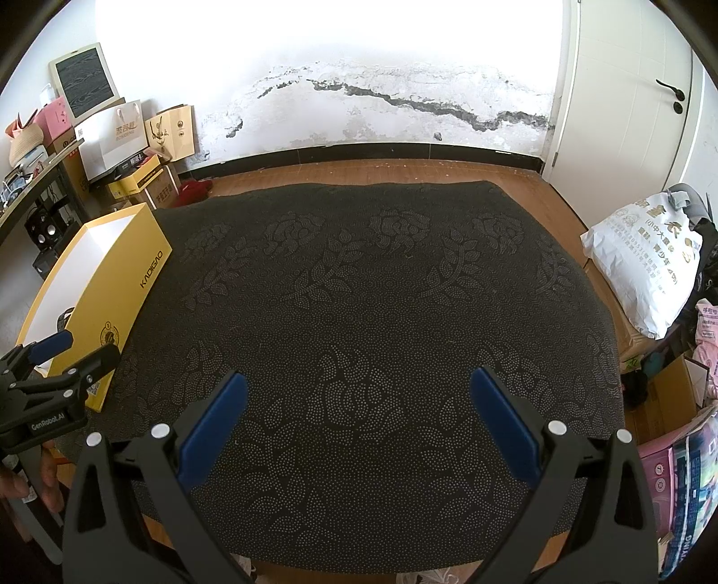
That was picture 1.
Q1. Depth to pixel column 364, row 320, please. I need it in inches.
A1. 11.9 inches.

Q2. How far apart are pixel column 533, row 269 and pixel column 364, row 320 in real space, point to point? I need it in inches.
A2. 10.0 inches.

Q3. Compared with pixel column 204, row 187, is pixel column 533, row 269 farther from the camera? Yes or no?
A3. No.

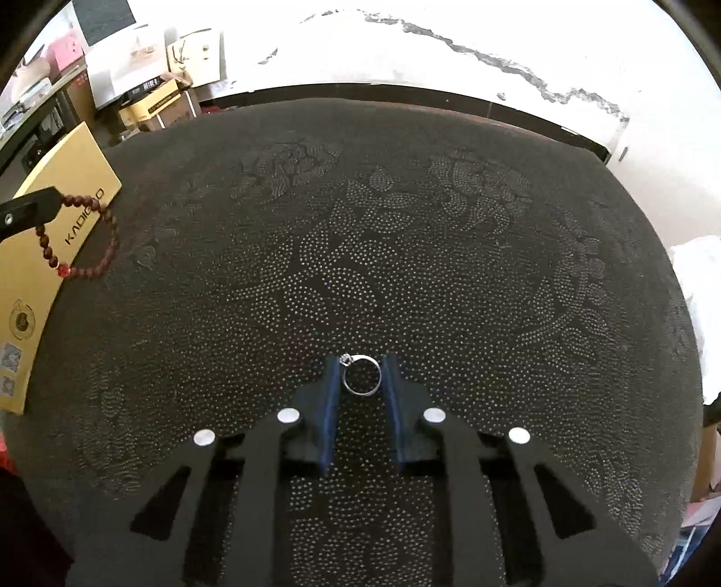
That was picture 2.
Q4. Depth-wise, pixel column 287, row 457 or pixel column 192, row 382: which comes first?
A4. Pixel column 287, row 457.

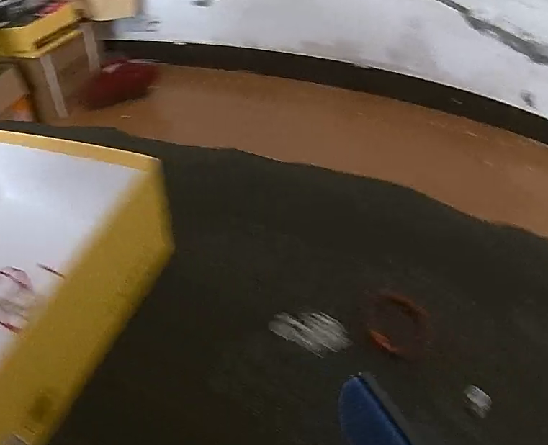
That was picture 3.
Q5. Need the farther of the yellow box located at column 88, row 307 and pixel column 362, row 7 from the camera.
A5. Pixel column 362, row 7.

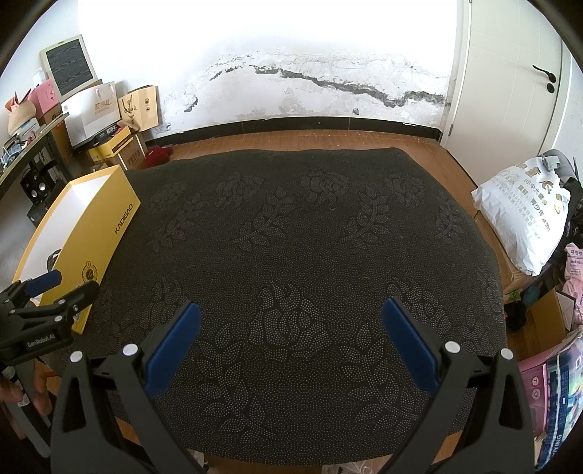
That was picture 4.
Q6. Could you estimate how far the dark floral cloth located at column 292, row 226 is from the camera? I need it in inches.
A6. 13.5 inches.

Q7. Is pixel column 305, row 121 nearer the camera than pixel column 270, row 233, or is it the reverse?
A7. Pixel column 270, row 233.

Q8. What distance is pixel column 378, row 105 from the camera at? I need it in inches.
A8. 53.0 inches.

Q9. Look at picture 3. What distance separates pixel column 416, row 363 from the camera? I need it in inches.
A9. 13.9 inches.

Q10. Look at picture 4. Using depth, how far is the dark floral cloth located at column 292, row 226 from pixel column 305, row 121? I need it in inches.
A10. 55.6 inches.

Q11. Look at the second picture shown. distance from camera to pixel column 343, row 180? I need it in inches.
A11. 7.6 inches.

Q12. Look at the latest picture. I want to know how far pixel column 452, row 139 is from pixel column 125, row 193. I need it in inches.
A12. 76.1 inches.

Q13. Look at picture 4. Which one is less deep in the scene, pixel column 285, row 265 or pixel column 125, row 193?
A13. Pixel column 285, row 265.

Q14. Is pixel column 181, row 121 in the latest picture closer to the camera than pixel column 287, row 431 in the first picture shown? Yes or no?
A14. No.

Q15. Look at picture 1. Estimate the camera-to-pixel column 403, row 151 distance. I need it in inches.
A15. 58.3 inches.

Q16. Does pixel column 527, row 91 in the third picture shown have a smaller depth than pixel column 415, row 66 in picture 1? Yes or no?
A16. No.

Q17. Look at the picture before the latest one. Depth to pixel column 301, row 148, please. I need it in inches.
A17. 52.8 inches.

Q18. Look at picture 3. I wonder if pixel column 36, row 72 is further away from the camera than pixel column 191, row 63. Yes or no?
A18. No.

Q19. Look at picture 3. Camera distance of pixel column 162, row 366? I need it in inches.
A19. 13.2 inches.

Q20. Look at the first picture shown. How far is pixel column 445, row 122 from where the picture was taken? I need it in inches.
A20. 52.2 inches.

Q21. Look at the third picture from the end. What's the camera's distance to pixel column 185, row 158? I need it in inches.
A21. 9.1 inches.

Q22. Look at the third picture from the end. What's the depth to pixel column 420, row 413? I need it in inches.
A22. 3.2 inches.

